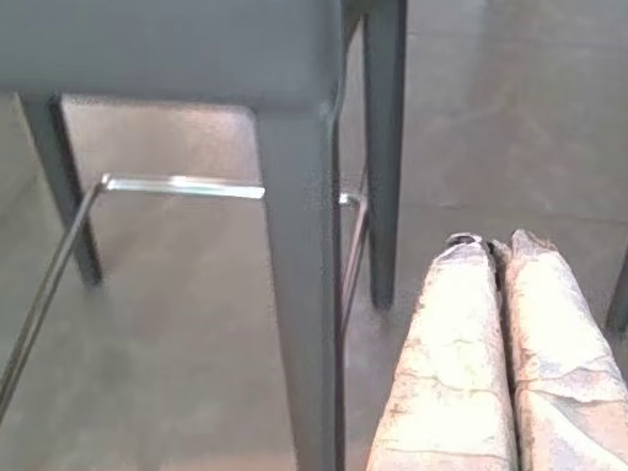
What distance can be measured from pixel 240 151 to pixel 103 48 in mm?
978

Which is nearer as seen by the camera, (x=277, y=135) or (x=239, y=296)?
(x=277, y=135)

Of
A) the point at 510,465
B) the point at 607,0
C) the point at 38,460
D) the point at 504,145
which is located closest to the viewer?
the point at 510,465

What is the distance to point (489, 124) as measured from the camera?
4.689 feet

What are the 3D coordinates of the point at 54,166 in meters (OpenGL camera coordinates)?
(-0.295, 0.077, -0.983)

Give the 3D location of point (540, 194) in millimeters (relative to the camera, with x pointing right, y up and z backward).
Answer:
(368, 66, -1261)

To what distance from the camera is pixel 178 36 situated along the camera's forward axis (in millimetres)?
395

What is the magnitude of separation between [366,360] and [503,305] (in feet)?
2.933

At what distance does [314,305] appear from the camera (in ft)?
1.630

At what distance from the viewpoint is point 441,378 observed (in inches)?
4.02

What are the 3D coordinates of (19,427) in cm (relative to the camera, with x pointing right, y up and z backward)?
(-33.1, -22.0, -93.9)

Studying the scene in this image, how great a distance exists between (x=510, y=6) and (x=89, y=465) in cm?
138.9

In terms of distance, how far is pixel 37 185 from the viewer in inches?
51.31

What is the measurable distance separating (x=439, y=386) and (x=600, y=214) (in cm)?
119.9

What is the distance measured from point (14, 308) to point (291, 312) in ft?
2.275

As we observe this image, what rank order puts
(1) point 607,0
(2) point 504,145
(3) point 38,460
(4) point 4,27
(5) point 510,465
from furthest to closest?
(1) point 607,0
(2) point 504,145
(3) point 38,460
(4) point 4,27
(5) point 510,465

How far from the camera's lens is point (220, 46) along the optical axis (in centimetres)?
39.6

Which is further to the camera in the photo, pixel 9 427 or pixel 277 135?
pixel 9 427

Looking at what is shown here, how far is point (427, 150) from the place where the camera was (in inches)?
53.95

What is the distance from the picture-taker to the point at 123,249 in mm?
1176

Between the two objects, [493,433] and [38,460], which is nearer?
[493,433]

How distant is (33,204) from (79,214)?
11.77 inches

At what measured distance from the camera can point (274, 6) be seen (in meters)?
0.378
